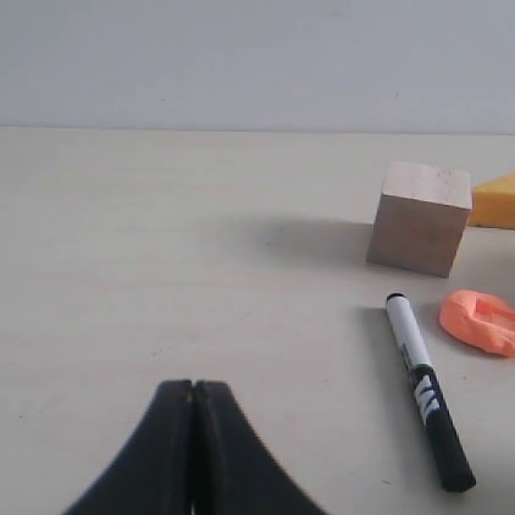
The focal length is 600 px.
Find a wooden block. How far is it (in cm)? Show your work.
Position in the image: (424, 208)
Endpoints: (410, 269), (434, 166)
Apparent span = √((434 - 410)² + (269 - 166)²) = 106 px
Real span ≈ 8.2 cm
Distance = focal length × real span / apparent span = 600 × 8.2 / 106 = 46.4 cm
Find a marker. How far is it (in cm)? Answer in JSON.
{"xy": [457, 476], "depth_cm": 29.8}
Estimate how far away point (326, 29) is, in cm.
60.7
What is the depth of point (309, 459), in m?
0.317
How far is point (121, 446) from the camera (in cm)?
32.2
